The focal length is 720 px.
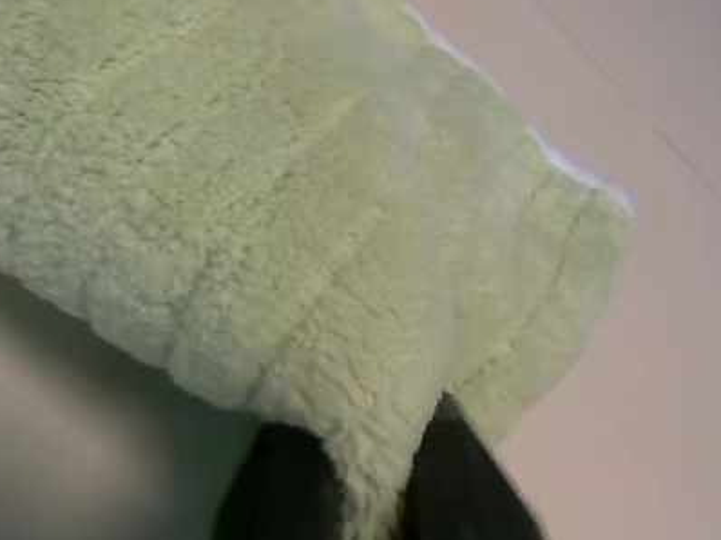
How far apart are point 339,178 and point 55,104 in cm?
3.9

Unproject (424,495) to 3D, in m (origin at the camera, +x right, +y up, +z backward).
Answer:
(0.007, -0.026, -0.081)

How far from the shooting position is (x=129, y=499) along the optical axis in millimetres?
124

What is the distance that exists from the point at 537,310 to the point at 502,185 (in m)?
0.02

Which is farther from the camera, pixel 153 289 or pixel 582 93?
pixel 582 93

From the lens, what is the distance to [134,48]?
0.10 metres

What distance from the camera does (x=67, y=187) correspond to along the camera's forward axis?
91 mm

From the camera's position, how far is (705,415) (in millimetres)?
271

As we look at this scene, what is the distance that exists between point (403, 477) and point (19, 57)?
7.3 centimetres

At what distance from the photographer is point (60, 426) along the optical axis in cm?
12.2

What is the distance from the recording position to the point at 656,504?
0.735ft

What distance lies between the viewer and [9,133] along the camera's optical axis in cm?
9.1

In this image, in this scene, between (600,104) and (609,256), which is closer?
(609,256)

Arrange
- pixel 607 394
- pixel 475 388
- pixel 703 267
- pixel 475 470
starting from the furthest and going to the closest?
pixel 703 267, pixel 607 394, pixel 475 388, pixel 475 470

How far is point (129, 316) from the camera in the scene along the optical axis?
0.304 ft

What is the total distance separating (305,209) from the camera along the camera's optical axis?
98 mm

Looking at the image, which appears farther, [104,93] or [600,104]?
[600,104]

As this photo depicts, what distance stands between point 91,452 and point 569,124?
26.4 cm

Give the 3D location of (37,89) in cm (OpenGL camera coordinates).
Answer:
(-4.2, 2.4, -9.1)

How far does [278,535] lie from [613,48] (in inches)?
15.69

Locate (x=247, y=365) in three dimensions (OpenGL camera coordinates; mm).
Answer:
(-15, -12, -90)

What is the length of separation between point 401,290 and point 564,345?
45 millimetres

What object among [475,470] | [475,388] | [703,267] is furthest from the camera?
[703,267]
